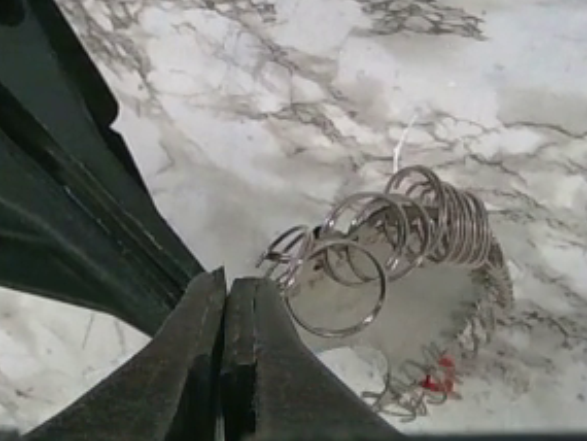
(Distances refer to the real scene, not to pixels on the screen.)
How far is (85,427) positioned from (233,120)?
1.296 feet

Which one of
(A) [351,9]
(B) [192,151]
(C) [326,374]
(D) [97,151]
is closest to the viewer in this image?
(C) [326,374]

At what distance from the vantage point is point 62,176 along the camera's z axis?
16.5 cm

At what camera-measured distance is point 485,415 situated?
0.39m

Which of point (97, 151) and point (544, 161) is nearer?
point (97, 151)

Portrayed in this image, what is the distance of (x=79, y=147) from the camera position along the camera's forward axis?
6.46 inches

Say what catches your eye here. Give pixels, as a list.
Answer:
- fanned rings (400, 268)

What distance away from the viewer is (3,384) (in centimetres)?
52.2

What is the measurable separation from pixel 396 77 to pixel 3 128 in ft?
0.95

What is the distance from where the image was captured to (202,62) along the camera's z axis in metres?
0.48

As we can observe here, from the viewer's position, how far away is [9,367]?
521mm

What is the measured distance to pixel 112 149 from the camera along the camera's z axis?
0.17 metres

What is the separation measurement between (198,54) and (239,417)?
41.9 centimetres

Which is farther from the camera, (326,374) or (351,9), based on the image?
(351,9)

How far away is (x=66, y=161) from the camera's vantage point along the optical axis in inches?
6.43

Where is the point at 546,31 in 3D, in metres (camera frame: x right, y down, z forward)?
(0.123, -0.092, 0.393)

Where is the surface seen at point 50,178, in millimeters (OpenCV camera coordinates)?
(-49, -9, 162)
